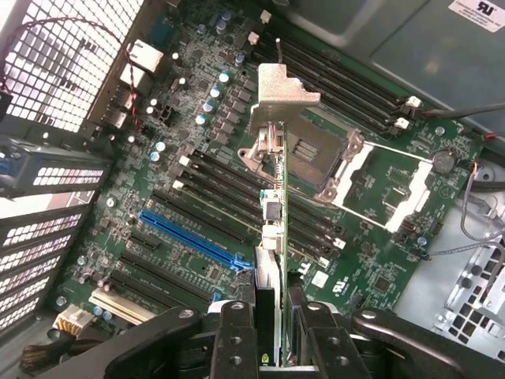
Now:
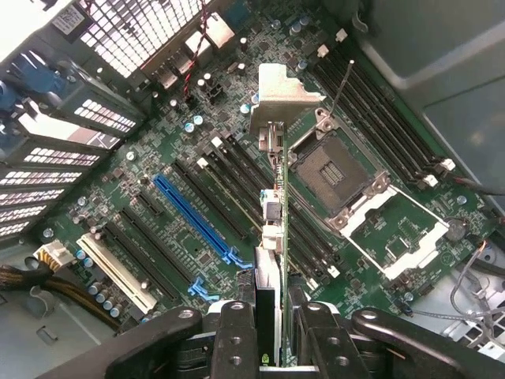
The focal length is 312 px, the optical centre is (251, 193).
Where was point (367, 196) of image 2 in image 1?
[346, 160]
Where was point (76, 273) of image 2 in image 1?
[100, 329]
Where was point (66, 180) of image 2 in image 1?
[61, 246]
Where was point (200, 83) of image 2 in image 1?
[149, 111]
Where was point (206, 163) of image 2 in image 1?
[181, 184]
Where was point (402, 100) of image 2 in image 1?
[348, 56]
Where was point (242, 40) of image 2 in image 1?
[174, 56]
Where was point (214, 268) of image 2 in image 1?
[226, 279]
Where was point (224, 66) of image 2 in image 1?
[167, 86]
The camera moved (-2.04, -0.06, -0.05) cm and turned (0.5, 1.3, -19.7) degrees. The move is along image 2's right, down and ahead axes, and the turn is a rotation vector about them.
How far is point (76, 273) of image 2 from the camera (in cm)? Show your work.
Match in image 1: (100, 329)
Lens distortion: small
Corrected for the turn = (100, 329) rotated by (-0.5, -1.3, 19.7) degrees = (53, 273)
Parallax in x = 53 - 76 = -23 px
Pixels from centre = 53 - 251 = -198 px
Depth = (focal length · move right - pixels from centre · move ahead) / parallax = (312 · (-2.04) - (-198) · (-0.05)) / (-23) = (-636.48 - 9.9) / (-23) = -646.38 / (-23) = 28.1 cm
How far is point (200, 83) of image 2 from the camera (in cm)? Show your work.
Match in image 1: (149, 111)
Lens distortion: small
Corrected for the turn = (149, 111) rotated by (-0.5, -1.3, 19.7) degrees = (175, 82)
Parallax in x = 175 - 200 = -25 px
Pixels from centre = 175 - 251 = -76 px
Depth = (focal length · move right - pixels from centre · move ahead) / parallax = (312 · (-2.04) - (-76) · (-0.05)) / (-25) = (-636.48 - 3.8) / (-25) = -640.28 / (-25) = 25.6 cm
